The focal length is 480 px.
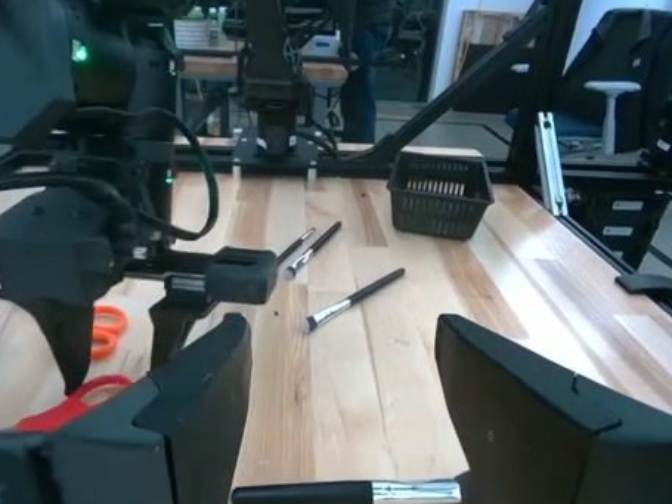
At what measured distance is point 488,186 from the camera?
1.796 feet

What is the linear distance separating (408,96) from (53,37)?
14.910 feet

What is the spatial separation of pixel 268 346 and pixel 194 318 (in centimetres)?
10.1

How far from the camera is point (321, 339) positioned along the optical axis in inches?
14.49

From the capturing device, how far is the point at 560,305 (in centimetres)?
43.9

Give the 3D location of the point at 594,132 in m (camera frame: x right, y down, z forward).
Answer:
(1.359, -0.631, 2.582)

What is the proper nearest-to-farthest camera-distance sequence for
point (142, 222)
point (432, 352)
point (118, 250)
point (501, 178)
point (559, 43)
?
point (118, 250) → point (142, 222) → point (432, 352) → point (559, 43) → point (501, 178)

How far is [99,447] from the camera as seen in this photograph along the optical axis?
0.130ft

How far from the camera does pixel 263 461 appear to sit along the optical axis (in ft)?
0.874

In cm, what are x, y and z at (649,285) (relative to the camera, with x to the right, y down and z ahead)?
(29.5, 3.2, 46.6)

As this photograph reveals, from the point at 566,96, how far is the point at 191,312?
278.8 centimetres

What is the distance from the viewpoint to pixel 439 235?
0.541 m

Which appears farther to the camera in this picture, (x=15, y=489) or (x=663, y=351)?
(x=663, y=351)

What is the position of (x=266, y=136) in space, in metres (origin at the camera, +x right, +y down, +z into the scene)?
(-0.099, -0.164, 0.677)

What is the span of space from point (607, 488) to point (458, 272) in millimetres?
430

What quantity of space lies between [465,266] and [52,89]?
1.322ft

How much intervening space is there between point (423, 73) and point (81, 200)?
4678mm

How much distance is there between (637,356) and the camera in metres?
0.379

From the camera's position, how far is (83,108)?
19.5 cm

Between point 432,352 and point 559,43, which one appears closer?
point 432,352

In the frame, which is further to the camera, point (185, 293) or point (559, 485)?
point (185, 293)

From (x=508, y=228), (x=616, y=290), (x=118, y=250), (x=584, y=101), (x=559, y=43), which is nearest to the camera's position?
(x=118, y=250)

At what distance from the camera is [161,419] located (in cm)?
5.9
